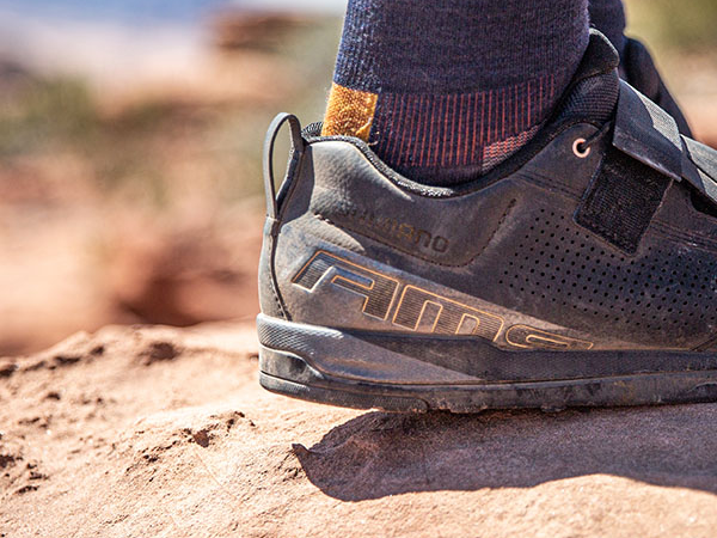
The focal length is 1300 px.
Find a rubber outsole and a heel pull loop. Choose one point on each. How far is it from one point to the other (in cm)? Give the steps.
Rubber outsole: pixel (620, 389), depth: about 52.2 cm
Heel pull loop: pixel (271, 158), depth: about 48.6 cm
Difference across the image: about 16.1 cm
Depth difference = 52.2 - 48.6 = 3.6 cm
Total distance = sqrt(difference across the image^2 + depth difference^2) = sqrt(16.1^2 + 3.6^2) = 16.5 cm
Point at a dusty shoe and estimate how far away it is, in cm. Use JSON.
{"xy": [590, 276], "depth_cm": 51.4}
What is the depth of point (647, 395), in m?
0.52
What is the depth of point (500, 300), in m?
0.51
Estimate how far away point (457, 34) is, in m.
0.50
